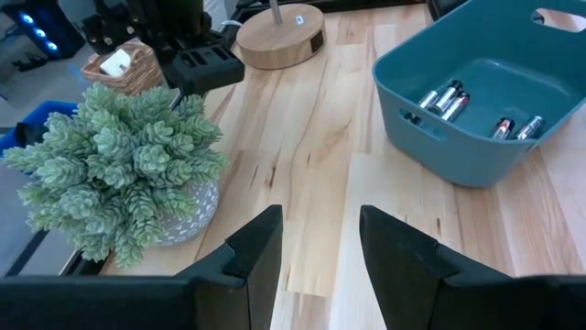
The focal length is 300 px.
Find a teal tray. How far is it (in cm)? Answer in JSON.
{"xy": [515, 59], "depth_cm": 32.8}
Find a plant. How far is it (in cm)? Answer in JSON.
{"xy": [119, 157], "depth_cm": 19.3}
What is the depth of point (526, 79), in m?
0.324
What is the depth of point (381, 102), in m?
0.271
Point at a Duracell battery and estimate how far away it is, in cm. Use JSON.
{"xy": [440, 105], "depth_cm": 31.3}
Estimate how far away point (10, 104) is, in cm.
242.6
